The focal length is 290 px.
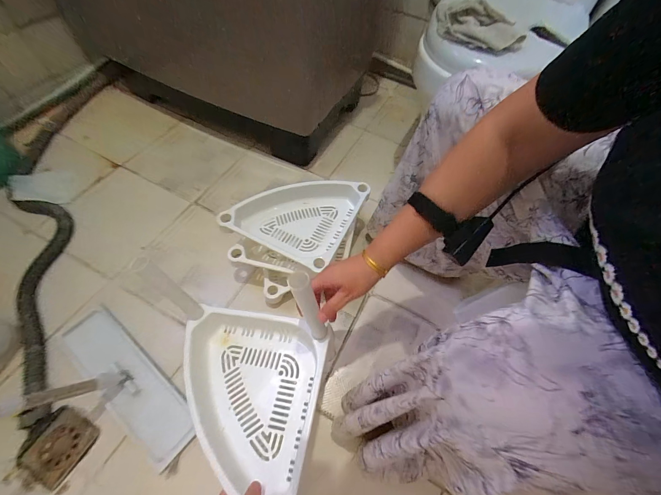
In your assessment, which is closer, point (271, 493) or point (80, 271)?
point (271, 493)

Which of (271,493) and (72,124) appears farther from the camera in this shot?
(72,124)

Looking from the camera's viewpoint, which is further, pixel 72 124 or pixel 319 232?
pixel 72 124

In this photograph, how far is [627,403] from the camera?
0.601 ft

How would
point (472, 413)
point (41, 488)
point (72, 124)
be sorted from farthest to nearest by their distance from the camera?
point (72, 124), point (41, 488), point (472, 413)

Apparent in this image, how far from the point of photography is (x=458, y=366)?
220 mm

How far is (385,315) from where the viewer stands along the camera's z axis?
29.54 inches

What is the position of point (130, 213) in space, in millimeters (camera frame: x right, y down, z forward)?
(-607, -104, 873)

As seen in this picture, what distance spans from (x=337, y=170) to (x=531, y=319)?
867mm

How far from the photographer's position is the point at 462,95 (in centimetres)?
40.7

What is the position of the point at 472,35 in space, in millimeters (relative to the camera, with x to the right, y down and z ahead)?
(287, -429, 582)

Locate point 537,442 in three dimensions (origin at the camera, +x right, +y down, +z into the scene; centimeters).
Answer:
(13.2, 12.4, 18.3)

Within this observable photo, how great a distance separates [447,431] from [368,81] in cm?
132.9

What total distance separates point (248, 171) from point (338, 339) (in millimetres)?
638

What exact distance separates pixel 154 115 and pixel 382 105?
37.48 inches

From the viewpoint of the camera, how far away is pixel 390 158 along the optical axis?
106.8 centimetres

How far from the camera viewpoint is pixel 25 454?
0.570m

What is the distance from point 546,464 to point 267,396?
1.341ft

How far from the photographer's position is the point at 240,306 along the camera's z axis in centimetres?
74.3

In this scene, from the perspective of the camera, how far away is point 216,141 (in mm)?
1073

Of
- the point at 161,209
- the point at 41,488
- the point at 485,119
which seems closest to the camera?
the point at 485,119

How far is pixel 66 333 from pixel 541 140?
966 millimetres

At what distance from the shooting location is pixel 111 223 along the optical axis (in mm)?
842
